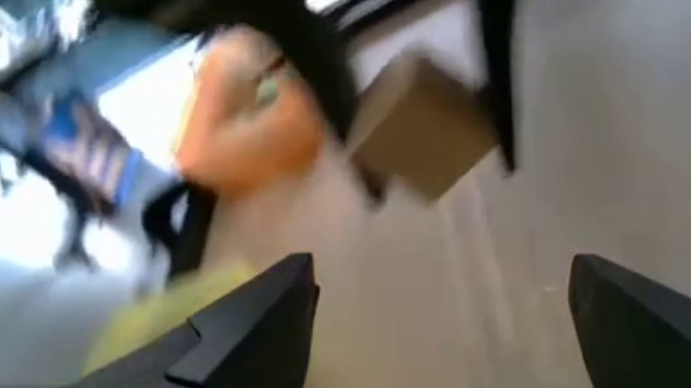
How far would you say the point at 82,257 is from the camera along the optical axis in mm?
2623

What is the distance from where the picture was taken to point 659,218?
280mm

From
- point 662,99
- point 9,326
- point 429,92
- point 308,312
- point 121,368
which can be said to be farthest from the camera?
point 9,326

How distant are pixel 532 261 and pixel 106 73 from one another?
10.923 feet

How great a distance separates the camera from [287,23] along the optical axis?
0.17m

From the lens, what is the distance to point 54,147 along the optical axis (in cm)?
258.2

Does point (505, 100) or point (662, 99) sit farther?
point (662, 99)

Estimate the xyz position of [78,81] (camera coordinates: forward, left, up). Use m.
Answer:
(2.934, 1.365, 0.577)

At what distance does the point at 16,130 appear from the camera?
249.5cm

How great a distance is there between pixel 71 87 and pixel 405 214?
113.68 inches

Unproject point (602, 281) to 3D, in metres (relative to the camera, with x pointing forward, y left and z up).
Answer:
(0.089, -0.042, -0.014)

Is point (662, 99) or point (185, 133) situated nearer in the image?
point (662, 99)

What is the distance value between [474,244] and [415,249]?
0.134 feet

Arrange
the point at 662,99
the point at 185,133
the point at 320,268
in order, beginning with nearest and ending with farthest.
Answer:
the point at 662,99 < the point at 320,268 < the point at 185,133

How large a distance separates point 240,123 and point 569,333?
31.4 centimetres

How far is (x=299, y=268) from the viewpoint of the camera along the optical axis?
0.323 ft

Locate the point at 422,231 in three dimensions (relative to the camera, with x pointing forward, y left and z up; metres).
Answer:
(0.368, -0.051, -0.025)

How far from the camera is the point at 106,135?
9.377ft

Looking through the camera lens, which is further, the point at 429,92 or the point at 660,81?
the point at 660,81

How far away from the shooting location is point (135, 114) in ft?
10.45

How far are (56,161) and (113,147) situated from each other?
331mm

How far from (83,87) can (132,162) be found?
0.45m

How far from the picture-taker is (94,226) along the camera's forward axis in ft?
9.03
